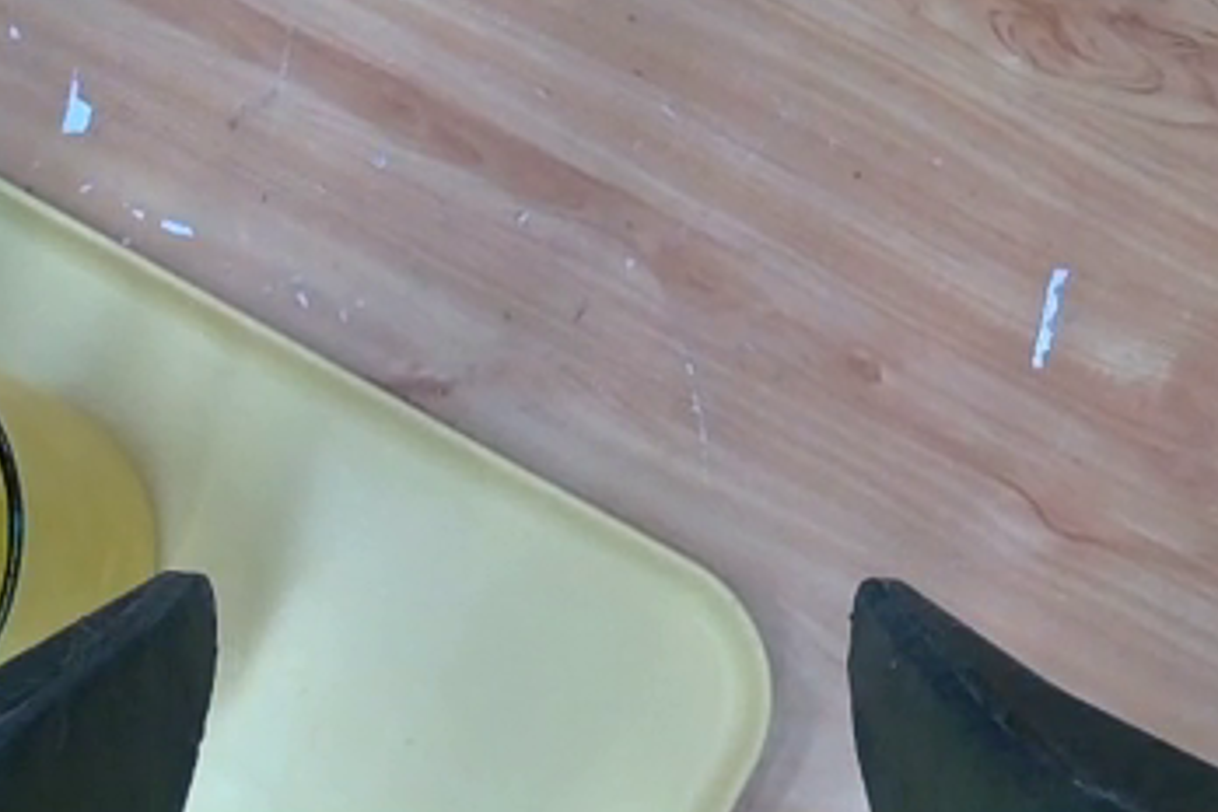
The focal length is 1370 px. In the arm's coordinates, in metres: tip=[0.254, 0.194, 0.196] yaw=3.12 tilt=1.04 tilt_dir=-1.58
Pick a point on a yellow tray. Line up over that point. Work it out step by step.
Yellow tray: at (491, 722)
Spot straight below the gripper: (571, 643)
Gap right in the image ≈ -0.019 m
Gap up in the image ≈ -0.019 m
Image right, in the arm's axes = (cos(yaw), sin(yaw)) = (cos(3.12), sin(3.12)) = (-1.000, 0.022)
Image up, in the arm's axes = (-sin(yaw), cos(yaw)) = (-0.022, -1.000)
Move = gap right · image right + gap up · image up = -0.019 · (-1.000, 0.022) + (-0.019) · (-0.022, -1.000) = (0.019, 0.019) m
Goal = tip + move = (0.254, 0.194) + (0.019, 0.019) = (0.273, 0.213) m
Distance to move = √(0.019² + 0.019²) = 0.027 m
Lined up before moving (within 0.02 m)? 0.027 ≥ 0.02, so no
